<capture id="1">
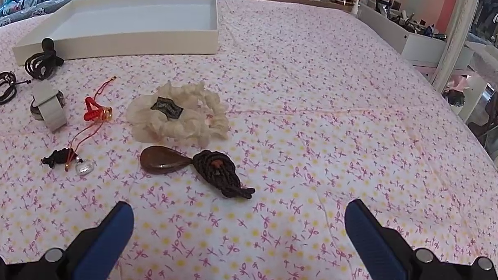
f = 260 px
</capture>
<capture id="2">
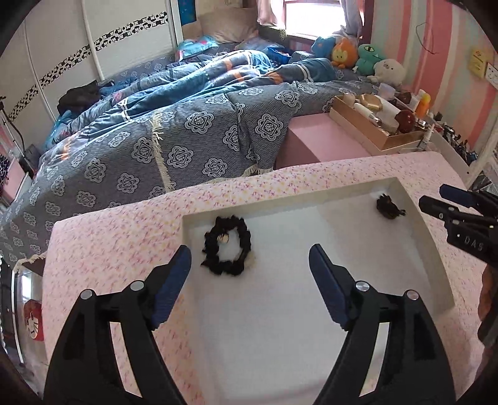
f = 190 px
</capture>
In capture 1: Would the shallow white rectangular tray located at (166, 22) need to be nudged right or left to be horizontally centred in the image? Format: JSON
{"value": "right"}
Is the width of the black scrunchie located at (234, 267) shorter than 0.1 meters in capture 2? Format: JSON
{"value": true}
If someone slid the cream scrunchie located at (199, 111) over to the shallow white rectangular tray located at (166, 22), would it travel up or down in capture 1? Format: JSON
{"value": "up"}
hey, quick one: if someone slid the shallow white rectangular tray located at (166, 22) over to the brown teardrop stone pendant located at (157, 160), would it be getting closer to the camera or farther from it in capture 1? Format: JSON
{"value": "closer"}
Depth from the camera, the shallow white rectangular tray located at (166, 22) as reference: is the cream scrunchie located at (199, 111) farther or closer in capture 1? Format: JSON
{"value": "closer"}
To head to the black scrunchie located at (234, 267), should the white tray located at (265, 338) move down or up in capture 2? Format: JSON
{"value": "up"}
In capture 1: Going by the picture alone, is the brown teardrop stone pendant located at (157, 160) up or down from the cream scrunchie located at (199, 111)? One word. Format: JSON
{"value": "down"}
